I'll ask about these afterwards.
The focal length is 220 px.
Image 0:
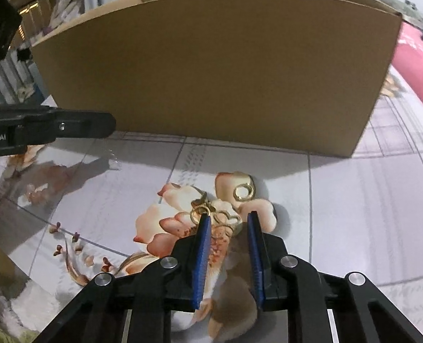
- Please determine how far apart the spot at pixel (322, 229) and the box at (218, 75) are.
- The distance separating the spot at pixel (322, 229) and the box at (218, 75) is roughly 11.3 centimeters.
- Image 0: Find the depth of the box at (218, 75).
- The z-distance from the camera to the box at (218, 75) is 12.4 centimeters.
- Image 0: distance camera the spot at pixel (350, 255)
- The distance between the camera and the spot at pixel (350, 255) comes out to 10.3 centimeters.
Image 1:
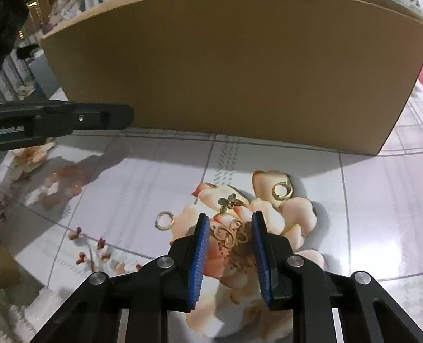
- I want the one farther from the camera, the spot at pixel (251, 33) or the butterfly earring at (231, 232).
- Depth comparison of the spot at pixel (251, 33) and the butterfly earring at (231, 232): the farther is the butterfly earring at (231, 232).
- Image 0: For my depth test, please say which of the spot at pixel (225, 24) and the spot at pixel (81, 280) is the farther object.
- As for the spot at pixel (225, 24) and the spot at pixel (81, 280), the farther away is the spot at pixel (81, 280).
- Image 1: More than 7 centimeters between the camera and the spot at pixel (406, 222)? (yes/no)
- Yes
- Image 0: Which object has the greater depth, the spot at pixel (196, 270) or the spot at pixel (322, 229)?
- Comparing how far the spot at pixel (196, 270) and the spot at pixel (322, 229) are from the camera, the farther is the spot at pixel (322, 229).
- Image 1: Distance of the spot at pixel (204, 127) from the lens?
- The spot at pixel (204, 127) lies at roughly 18.3 centimeters from the camera.
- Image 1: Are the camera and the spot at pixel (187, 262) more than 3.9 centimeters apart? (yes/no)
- Yes
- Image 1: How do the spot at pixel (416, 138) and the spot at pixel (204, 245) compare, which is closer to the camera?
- Of the two, the spot at pixel (416, 138) and the spot at pixel (204, 245), the one nearest the camera is the spot at pixel (204, 245).
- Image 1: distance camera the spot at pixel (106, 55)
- Seen from the camera, the spot at pixel (106, 55) lies at a depth of 14.1 centimeters.
